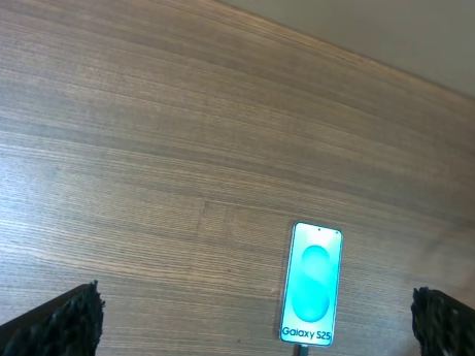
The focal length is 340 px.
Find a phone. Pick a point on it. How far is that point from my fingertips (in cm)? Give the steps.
Where the fingertips would meet: at (261, 305), depth ≈ 9.5 cm
Phone: at (315, 254), depth ≈ 43.1 cm
Ahead = object depth - fingertip depth = 43.1 - 9.5 = 33.6 cm
Right of the fingertips ≈ 6.7 cm
Down from the fingertips ≈ 5.3 cm
Total distance = √(ahead² + right² + down²) = √(33.6² + 6.7² + 5.3²) = 34.7 cm
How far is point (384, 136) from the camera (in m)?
0.52
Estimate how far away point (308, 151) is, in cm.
46.8
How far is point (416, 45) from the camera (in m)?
0.50
